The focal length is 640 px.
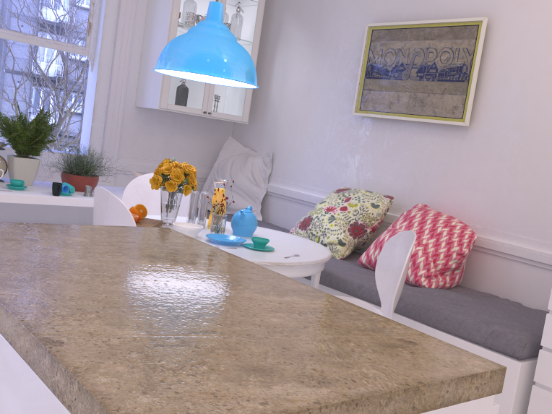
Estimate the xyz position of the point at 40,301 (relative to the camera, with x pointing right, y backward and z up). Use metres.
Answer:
(-0.37, -1.04, -0.15)

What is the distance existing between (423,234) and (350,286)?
53 centimetres

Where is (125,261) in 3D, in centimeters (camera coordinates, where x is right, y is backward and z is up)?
(-33, -141, -12)

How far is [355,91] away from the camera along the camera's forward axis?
179 inches

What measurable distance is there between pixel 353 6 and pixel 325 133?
93 centimetres

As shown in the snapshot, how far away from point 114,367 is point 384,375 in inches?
14.8

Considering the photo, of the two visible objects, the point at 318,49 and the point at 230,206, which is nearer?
the point at 318,49

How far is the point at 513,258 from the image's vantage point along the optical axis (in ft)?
11.4

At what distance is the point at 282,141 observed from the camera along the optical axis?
5.15 meters

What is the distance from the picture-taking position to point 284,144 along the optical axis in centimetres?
514

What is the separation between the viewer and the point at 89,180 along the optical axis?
13.9ft

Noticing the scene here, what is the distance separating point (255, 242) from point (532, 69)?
71.7 inches

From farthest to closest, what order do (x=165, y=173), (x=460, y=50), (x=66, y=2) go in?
1. (x=66, y=2)
2. (x=460, y=50)
3. (x=165, y=173)

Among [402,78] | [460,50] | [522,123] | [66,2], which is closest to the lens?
[522,123]

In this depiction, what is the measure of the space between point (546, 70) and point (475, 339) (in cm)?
156

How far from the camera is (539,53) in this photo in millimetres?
3429

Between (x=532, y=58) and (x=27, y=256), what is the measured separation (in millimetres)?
3003

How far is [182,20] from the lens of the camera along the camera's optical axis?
4812mm

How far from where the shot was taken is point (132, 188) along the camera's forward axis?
3947mm

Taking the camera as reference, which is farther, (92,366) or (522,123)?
(522,123)

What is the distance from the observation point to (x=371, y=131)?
4389 millimetres

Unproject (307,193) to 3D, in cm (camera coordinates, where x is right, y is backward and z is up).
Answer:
(24, -486, 10)
